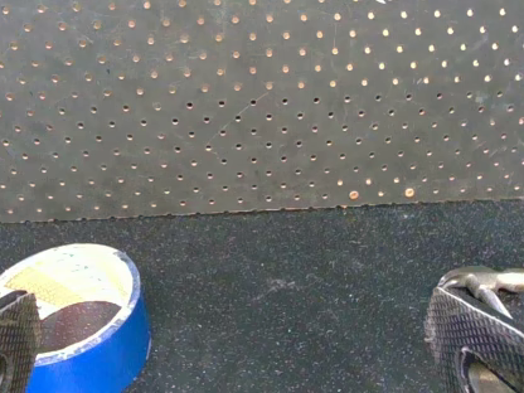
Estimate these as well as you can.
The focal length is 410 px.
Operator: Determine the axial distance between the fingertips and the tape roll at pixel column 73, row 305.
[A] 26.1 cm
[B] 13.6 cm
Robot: B
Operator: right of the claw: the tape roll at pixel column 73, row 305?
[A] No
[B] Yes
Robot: A
